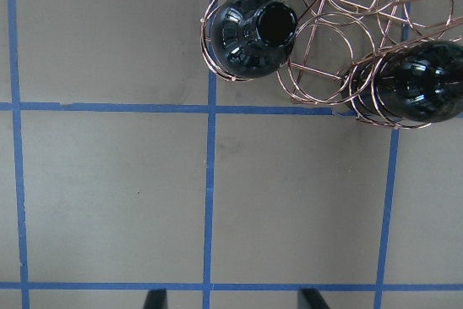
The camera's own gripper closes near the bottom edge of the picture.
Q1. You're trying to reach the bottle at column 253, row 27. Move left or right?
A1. right

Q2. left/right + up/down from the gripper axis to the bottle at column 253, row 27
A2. Right by 0.7 inches, up by 5.2 inches.

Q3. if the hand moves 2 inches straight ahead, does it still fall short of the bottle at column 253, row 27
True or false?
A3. True.

